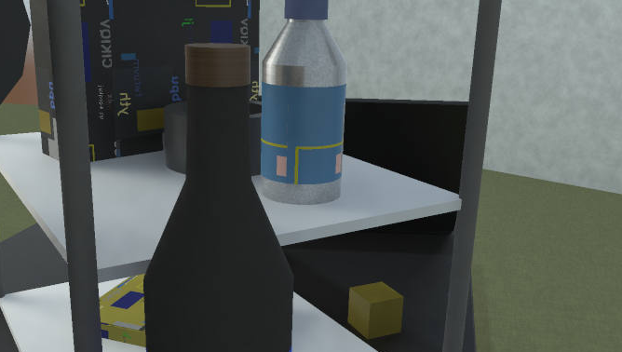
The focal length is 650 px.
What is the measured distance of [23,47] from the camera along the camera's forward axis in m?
0.257

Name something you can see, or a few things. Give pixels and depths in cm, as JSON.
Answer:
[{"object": "cube", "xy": [375, 310], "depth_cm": 64.0}, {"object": "bottle", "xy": [218, 264], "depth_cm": 29.6}]

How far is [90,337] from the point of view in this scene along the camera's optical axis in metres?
0.340

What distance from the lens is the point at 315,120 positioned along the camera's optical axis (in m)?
0.447

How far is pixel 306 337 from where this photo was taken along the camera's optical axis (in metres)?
0.628

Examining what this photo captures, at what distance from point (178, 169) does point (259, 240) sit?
24.4 cm

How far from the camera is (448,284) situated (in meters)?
0.780

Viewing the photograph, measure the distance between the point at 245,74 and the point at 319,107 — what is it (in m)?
0.154

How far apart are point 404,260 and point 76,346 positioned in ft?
1.848

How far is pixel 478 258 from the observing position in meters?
2.493

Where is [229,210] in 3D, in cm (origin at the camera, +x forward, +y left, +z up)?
(30.1, 3.8, -1.6)

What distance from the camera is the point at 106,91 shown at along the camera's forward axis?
554 millimetres

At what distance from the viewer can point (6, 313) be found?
64.8 centimetres

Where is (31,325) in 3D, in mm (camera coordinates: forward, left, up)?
(627, 275, -147)
